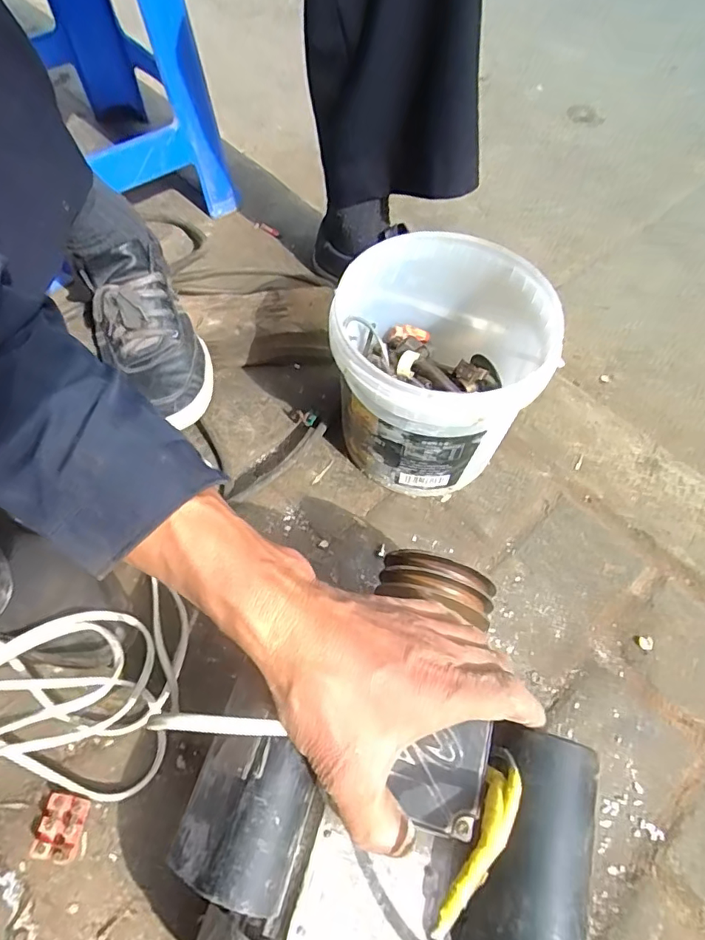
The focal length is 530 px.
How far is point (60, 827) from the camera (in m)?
0.41
